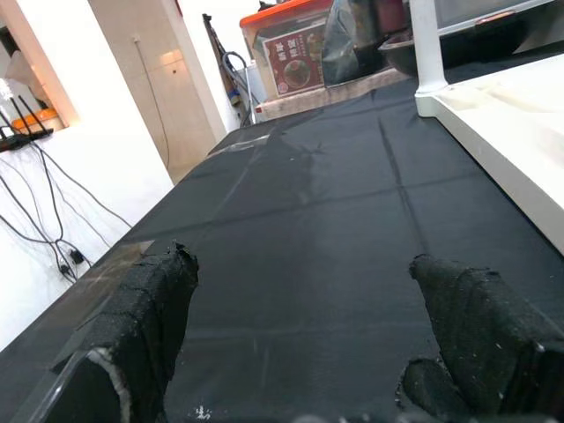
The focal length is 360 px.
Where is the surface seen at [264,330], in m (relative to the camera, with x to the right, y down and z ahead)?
(-0.013, 0.083, 0.250)

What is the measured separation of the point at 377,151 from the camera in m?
0.508

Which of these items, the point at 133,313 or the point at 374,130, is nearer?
the point at 133,313

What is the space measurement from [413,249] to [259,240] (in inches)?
6.19

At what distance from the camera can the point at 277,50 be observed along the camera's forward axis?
120.9cm

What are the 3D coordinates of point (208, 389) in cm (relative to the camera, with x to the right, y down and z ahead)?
(-4.6, 10.8, 21.7)

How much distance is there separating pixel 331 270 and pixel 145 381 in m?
0.229

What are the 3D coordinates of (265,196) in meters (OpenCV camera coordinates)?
(-0.024, -0.019, 0.478)

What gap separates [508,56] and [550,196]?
716mm

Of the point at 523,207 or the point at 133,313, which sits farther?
the point at 523,207

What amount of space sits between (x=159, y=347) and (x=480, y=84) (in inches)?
23.96

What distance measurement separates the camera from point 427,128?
0.533m

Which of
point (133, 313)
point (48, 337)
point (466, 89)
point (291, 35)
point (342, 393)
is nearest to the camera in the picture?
point (133, 313)

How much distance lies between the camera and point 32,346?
0.327 meters

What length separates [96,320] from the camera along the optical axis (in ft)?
0.218

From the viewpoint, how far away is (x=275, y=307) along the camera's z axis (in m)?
0.269

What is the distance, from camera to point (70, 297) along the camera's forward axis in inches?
15.58

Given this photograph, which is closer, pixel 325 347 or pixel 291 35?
pixel 325 347

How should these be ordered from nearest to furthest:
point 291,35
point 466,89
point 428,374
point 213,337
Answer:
point 428,374 < point 213,337 < point 466,89 < point 291,35

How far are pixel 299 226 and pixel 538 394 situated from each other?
12.49 inches

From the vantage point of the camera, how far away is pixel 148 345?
2.83 inches

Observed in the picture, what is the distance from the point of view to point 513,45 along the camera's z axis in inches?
30.99

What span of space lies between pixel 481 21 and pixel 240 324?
0.767 metres
